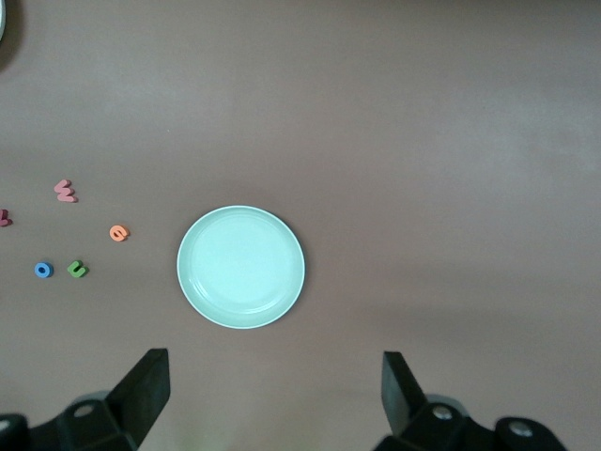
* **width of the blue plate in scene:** 8 inches
